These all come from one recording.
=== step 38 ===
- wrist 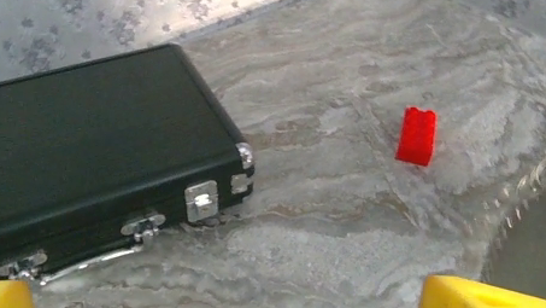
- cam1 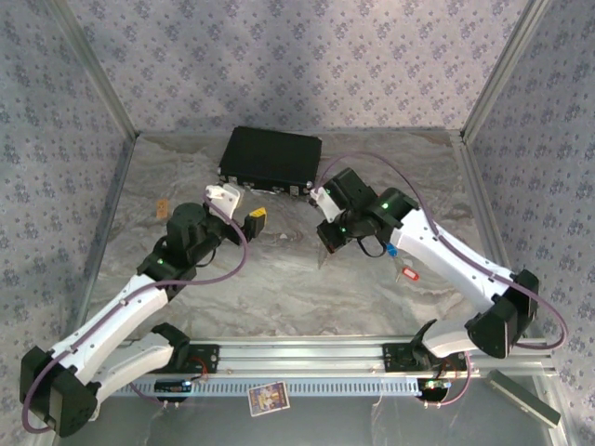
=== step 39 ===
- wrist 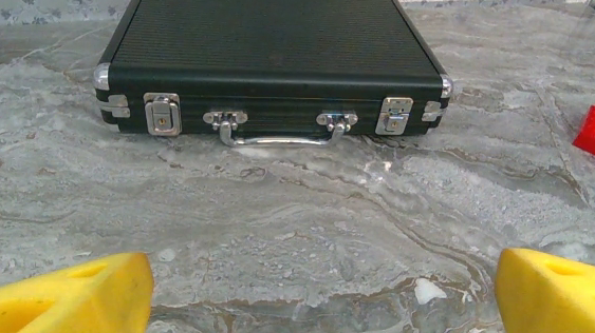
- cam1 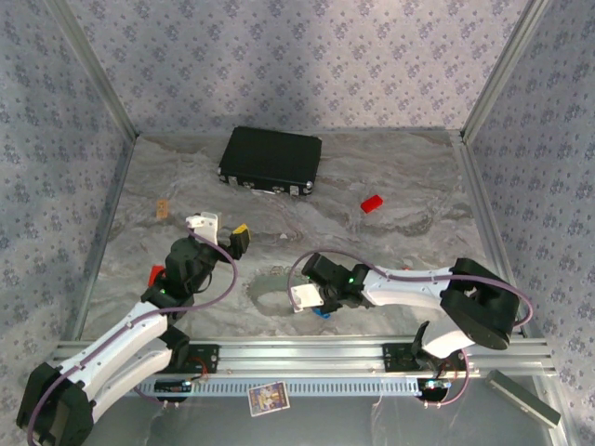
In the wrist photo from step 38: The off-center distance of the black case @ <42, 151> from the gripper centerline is fifteen centimetres to the left.
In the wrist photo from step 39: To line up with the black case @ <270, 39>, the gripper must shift left.
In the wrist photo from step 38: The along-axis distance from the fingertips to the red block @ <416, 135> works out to thirty-five centimetres.
